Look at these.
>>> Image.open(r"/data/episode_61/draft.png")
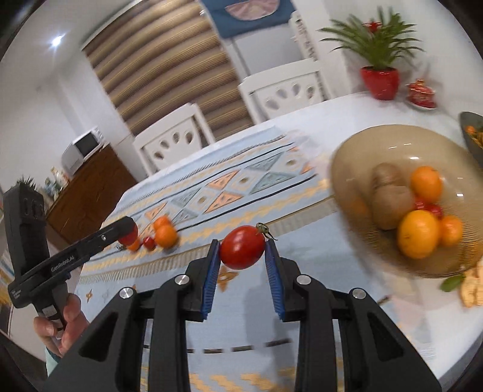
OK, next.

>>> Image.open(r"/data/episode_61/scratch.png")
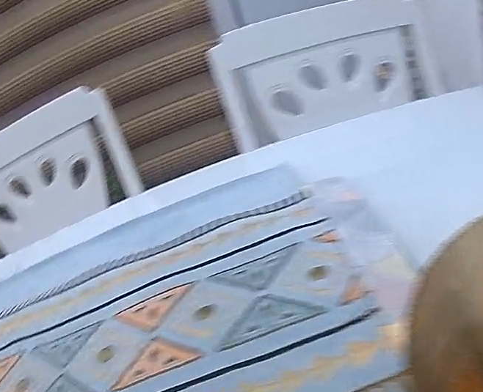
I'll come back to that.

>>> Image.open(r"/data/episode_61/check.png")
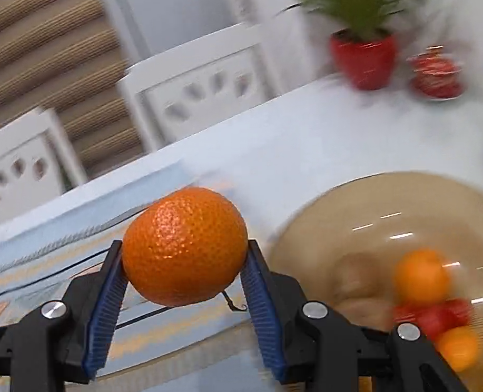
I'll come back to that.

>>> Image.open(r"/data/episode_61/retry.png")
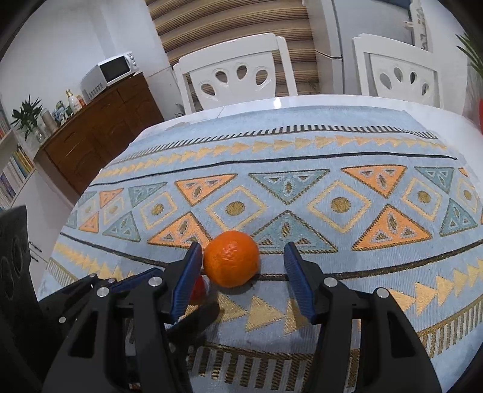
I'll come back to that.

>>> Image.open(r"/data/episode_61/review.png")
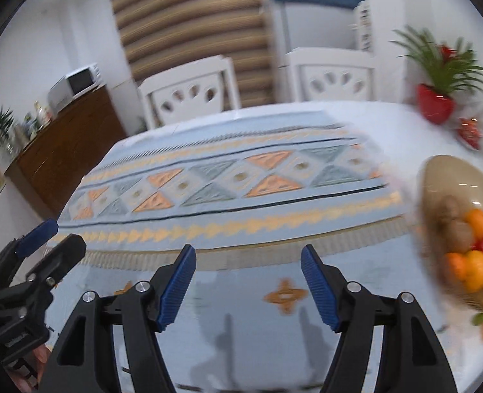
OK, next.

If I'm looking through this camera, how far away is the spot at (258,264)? Approximately 21.4 centimeters.
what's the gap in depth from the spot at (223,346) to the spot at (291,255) Around 5.8 centimeters deeper.
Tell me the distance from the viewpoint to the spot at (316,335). Roughly 14.5 centimeters from the viewpoint.
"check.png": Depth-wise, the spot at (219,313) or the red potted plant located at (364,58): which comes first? The closer one is the spot at (219,313).
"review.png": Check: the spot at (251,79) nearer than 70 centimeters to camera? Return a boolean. False
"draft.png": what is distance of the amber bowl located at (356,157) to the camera Maybe 25.1 centimeters.
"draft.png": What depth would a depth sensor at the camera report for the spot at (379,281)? Approximately 14.6 centimeters.
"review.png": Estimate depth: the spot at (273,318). About 16.8 centimeters from the camera.
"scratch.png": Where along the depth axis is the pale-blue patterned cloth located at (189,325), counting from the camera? Maybe 36.5 centimeters.
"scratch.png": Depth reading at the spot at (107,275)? It's about 47.4 centimeters away.
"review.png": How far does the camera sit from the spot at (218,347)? The spot at (218,347) sits about 15.4 centimeters away.
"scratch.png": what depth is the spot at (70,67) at It's about 172.8 centimeters away.
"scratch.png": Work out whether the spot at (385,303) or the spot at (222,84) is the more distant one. The spot at (222,84) is the more distant one.
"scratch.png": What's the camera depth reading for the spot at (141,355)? About 35.6 centimeters from the camera.
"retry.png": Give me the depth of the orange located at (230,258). 11.6 centimeters, roughly.
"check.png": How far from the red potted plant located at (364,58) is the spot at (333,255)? About 42.1 centimeters apart.
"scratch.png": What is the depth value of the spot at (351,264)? Around 36.3 centimeters.
